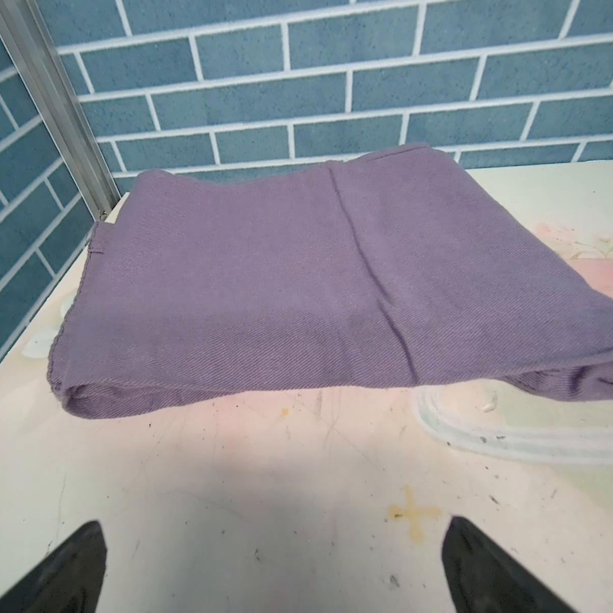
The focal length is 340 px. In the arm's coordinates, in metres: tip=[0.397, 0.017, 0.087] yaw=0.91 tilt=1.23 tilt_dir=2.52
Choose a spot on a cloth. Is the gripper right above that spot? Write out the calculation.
Cloth: at (361, 271)
Going straight down, the gripper lands at: (289, 583)
Error right in the image ≈ 0.058 m
Error up in the image ≈ 0.160 m
Image right, in the arm's axes = (cos(yaw), sin(yaw)) = (cos(0.91), sin(0.91)) = (0.614, 0.790)
Image up, in the arm's axes = (-sin(yaw), cos(yaw)) = (-0.790, 0.614)
Move = error right × image right + error up × image up = 0.058 × (0.614, 0.790) + 0.160 × (-0.790, 0.614) = (-0.091, 0.144) m
New position = tip + move = (0.397, 0.017) + (-0.091, 0.144) = (0.306, 0.161) m
Length of the move = √((-0.091)² + 0.144²) = 0.170 m
Lined up (within 0.02 m)? 0.170 ≥ 0.02, so no
